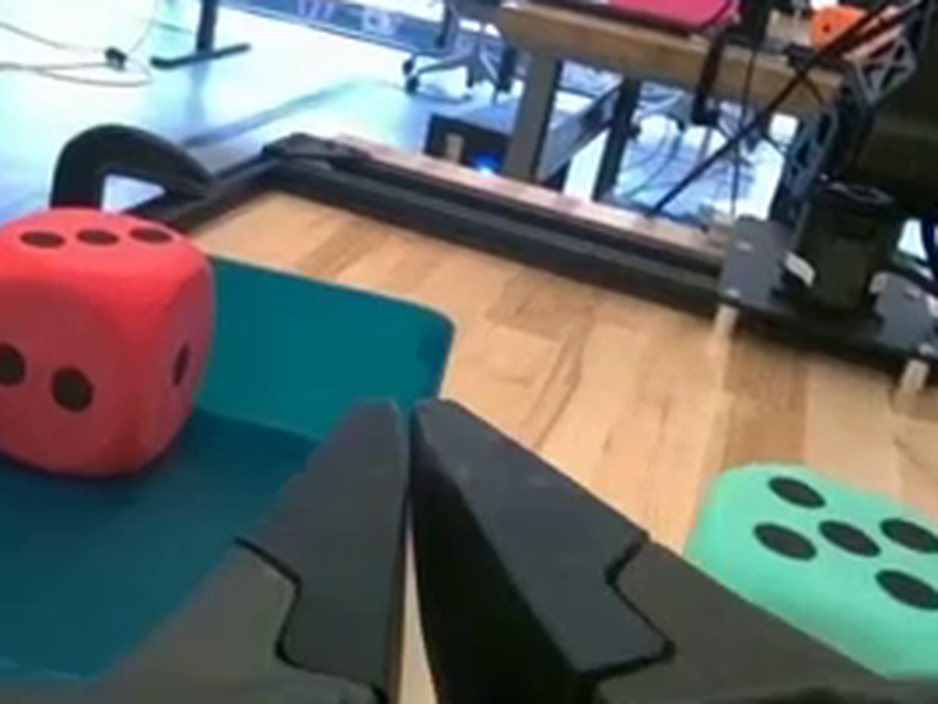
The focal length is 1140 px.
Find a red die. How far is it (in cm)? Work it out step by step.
Position in the image: (82, 292)
Endpoints: (54, 472), (101, 213)
Size in the image = √((101 - 54)² + (472 - 213)²) = 263 px
Actual size ≈ 10.0 cm
Depth = focal length × actual size / size in the image = 1140 × 10.0 / 263 = 43.3 cm
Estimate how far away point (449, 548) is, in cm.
8.7
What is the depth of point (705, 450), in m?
0.533
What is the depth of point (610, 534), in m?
0.076
